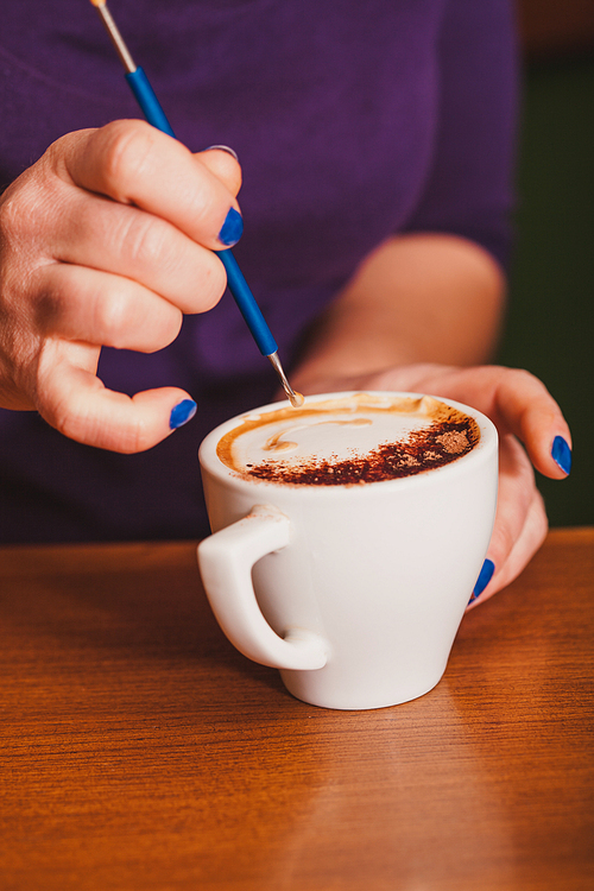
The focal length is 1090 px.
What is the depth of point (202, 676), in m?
0.39
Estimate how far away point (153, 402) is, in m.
0.36
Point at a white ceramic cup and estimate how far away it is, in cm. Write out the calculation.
Location: (348, 572)
Endpoints: (206, 591), (486, 550)
Span in the image = √((486 − 206)² + (591 − 550)²) = 283 px
Real span ≈ 8.9 cm
Depth = focal length × real span / span in the image = 1090 × 8.9 / 283 = 34.3 cm
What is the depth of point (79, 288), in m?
0.35
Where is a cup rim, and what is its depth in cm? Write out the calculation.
Location: (310, 491)
Endpoints: (198, 457), (498, 438)
Span in the image = √((498 − 198)² + (457 − 438)²) = 301 px
Real span ≈ 9.8 cm
Depth = focal length × real span / span in the image = 1090 × 9.8 / 301 = 35.5 cm
